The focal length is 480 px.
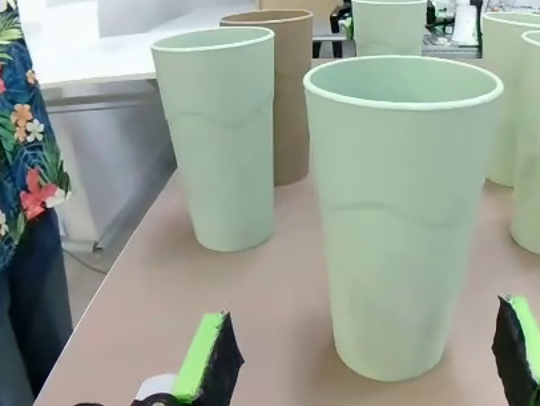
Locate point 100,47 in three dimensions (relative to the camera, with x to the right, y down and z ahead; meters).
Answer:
(-0.537, -0.474, 1.389)

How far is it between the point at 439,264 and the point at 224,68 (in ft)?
0.593

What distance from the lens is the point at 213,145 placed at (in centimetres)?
32.8

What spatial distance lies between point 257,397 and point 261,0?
7.136ft

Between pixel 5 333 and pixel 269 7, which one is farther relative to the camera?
pixel 269 7

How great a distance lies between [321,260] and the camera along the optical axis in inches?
14.10

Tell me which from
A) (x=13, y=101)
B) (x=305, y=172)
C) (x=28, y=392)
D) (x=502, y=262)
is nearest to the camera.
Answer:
(x=502, y=262)

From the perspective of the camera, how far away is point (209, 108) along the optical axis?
31.2 centimetres

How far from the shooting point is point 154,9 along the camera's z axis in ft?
8.871

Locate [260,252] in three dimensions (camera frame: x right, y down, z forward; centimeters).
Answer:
(-0.8, 3.8, 37.4)

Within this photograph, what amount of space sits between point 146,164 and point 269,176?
8.180 ft

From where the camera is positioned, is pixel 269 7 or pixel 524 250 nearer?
pixel 524 250

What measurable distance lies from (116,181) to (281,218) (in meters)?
2.075

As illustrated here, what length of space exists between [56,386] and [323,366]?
0.530 feet

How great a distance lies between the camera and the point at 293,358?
274 millimetres

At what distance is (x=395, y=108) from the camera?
162 millimetres

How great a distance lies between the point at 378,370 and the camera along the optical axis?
0.802 feet

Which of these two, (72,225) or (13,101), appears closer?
(13,101)

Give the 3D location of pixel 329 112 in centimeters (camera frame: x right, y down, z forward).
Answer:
(2.2, -3.4, 18.0)

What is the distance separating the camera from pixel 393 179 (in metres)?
0.179

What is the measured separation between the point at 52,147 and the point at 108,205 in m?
1.708

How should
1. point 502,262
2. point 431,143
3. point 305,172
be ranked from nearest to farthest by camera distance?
point 431,143
point 502,262
point 305,172

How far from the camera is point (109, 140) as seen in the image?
2262 mm
